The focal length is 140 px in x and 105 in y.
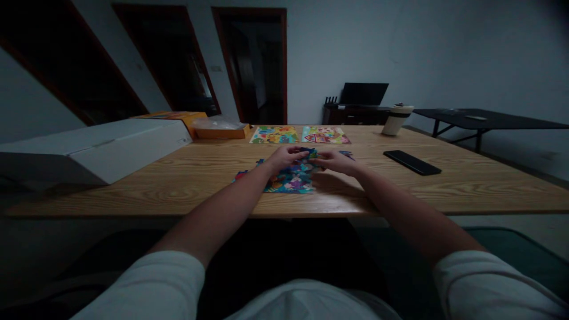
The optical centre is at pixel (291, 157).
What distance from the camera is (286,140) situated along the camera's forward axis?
2.207 feet

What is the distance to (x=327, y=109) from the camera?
257.9 cm

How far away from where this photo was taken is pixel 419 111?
1.481 metres

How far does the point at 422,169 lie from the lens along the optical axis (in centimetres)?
46.2

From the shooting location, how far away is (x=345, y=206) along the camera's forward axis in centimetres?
31.8

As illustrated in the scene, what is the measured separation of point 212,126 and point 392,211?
0.708 m

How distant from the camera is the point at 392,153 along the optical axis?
1.842 feet

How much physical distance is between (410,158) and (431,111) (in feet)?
5.423

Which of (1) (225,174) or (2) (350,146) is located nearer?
(1) (225,174)

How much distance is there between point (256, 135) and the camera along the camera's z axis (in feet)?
2.393

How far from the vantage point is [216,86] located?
89.90 inches

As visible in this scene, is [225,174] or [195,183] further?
[225,174]

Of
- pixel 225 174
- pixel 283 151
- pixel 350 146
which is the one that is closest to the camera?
pixel 283 151

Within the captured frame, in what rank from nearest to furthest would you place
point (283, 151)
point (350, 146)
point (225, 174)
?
point (283, 151) → point (225, 174) → point (350, 146)

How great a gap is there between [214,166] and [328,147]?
0.445 m

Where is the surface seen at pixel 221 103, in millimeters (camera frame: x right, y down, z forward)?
(-1193, -1212, 2402)

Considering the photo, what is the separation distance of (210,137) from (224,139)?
78 millimetres

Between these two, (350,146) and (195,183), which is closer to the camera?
(195,183)

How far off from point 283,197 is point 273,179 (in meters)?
0.088

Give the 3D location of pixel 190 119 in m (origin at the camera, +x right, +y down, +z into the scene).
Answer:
(-0.472, -0.238, 0.659)

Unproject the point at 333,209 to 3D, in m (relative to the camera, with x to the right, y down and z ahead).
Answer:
(0.093, 0.151, 0.310)

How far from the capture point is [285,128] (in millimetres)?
867

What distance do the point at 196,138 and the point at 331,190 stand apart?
0.690m
